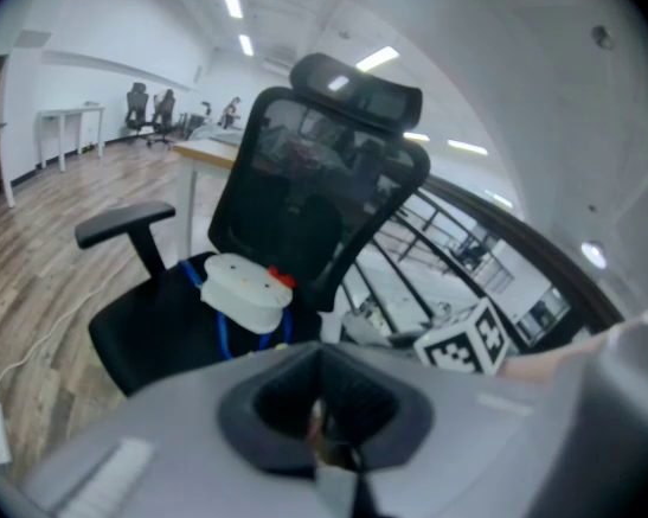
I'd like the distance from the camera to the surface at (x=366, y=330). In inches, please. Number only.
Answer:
11.7
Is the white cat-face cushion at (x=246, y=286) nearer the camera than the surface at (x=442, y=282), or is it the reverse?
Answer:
white cat-face cushion at (x=246, y=286)
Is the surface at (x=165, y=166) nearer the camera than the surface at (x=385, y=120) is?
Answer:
no
